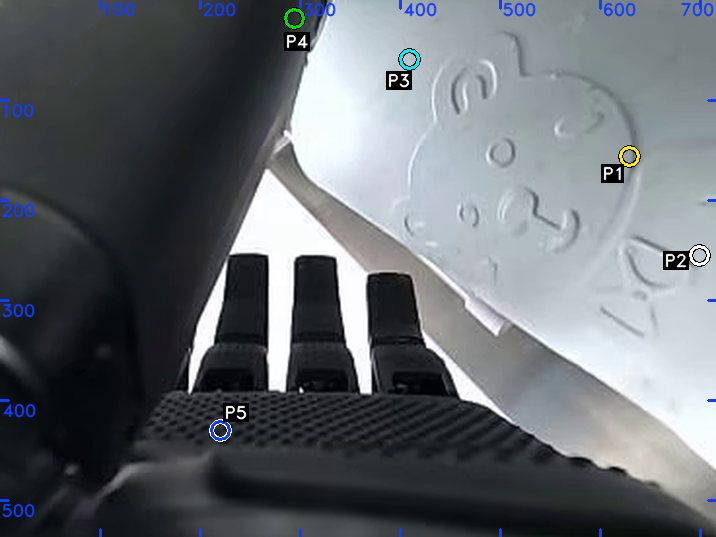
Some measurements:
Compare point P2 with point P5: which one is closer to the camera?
point P5
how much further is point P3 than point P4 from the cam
2.2 inches
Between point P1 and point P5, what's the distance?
3.3 inches
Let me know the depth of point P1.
4.3 inches
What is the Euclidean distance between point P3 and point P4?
2.4 inches
